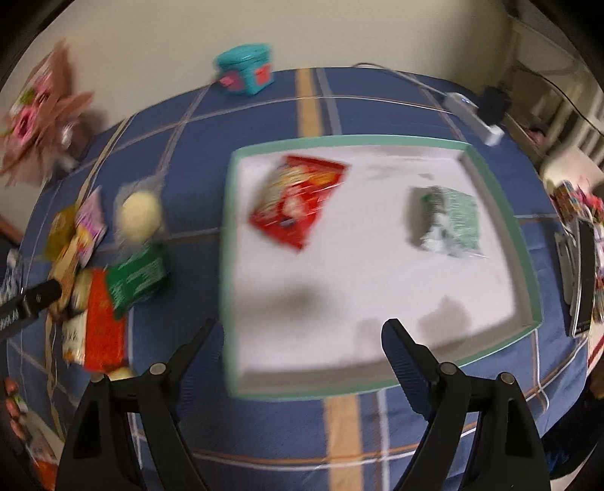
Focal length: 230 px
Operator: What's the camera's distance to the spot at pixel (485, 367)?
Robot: 14.4 cm
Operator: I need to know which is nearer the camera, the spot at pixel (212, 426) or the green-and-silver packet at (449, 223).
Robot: the spot at pixel (212, 426)
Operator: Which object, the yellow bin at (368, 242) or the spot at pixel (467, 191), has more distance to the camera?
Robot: not in view
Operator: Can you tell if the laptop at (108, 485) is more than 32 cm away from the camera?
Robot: can't see any laptop
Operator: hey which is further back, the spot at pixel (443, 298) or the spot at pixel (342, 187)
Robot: the spot at pixel (342, 187)
